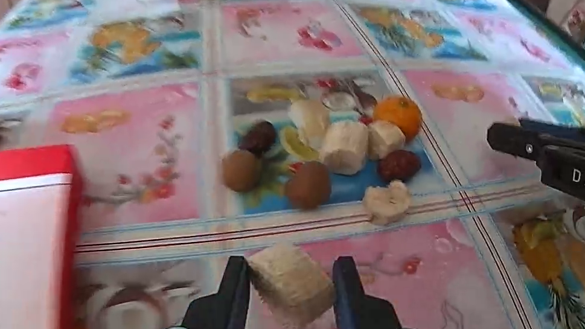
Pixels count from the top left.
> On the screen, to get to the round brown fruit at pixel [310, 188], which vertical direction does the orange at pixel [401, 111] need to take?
down
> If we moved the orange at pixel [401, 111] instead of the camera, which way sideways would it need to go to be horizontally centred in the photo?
left
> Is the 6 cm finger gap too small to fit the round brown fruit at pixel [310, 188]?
nope
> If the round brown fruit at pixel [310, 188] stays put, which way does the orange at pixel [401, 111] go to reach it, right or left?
left
